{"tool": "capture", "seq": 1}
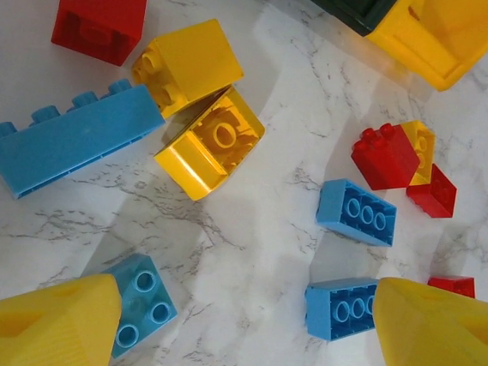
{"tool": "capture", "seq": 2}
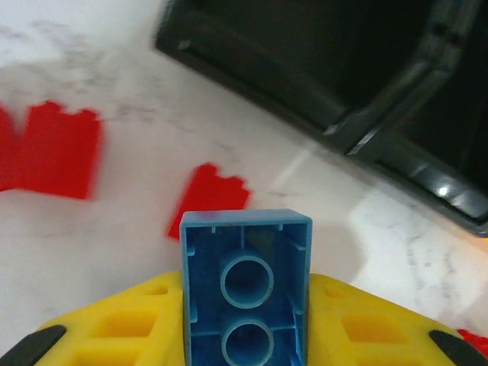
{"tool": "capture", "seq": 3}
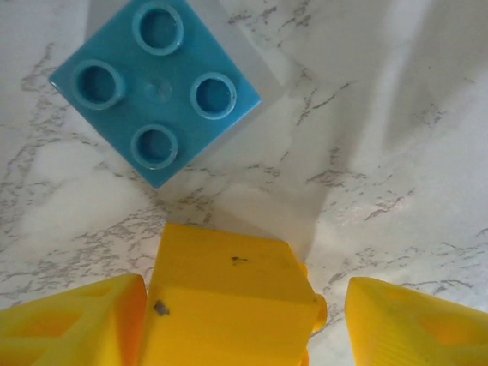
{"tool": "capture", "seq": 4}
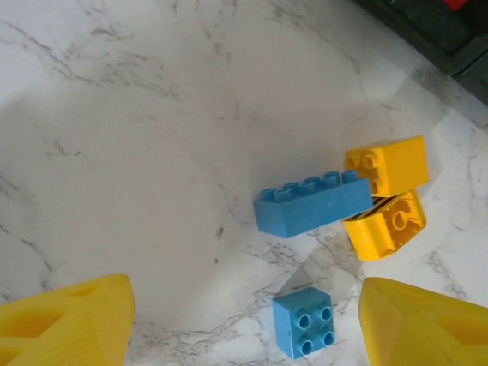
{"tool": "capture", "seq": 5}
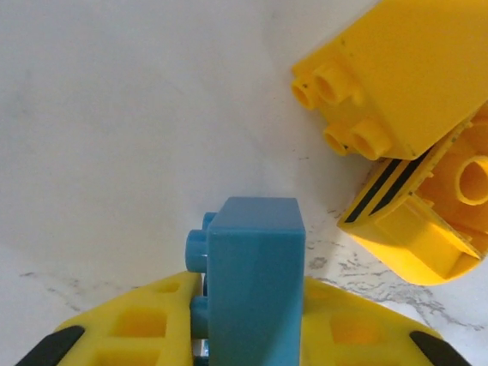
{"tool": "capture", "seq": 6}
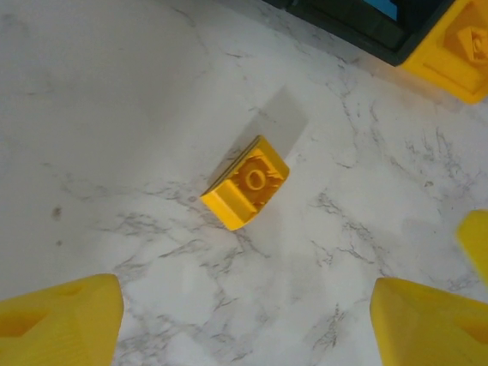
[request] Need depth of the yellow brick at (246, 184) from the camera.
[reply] 21.5 cm
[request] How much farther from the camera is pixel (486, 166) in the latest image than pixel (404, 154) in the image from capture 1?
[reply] 14.6 cm
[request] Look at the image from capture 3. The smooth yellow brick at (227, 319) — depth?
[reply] 7.3 cm
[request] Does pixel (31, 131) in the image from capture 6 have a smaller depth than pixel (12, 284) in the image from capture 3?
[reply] no
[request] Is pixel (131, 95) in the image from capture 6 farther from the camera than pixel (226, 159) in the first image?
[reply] yes
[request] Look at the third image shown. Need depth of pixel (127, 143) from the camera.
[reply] 7.0 cm
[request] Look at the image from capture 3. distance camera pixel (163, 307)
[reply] 7.2 cm
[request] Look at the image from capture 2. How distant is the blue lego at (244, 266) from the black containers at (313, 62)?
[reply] 17.5 cm
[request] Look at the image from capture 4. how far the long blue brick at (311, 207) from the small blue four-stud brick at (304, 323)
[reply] 7.1 cm
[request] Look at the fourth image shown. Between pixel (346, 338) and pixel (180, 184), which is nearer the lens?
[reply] pixel (180, 184)
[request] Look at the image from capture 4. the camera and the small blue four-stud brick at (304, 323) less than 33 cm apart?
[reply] yes
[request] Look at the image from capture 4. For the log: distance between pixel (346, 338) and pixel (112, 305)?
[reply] 20.2 cm
